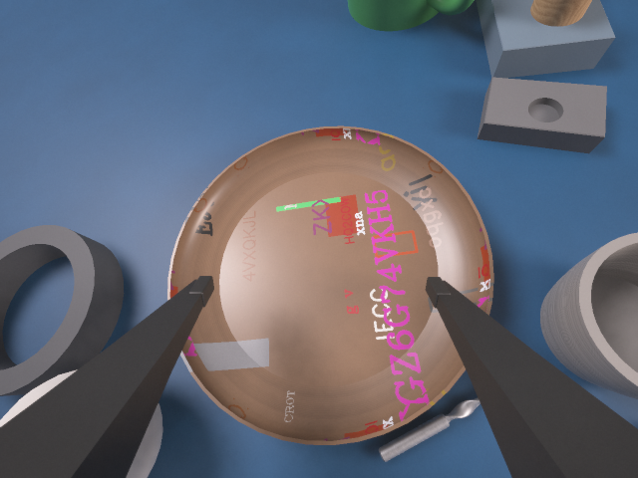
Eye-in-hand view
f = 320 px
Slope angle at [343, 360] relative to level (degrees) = 0
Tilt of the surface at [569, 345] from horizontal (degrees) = 84
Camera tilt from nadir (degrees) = 24
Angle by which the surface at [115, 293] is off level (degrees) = 90
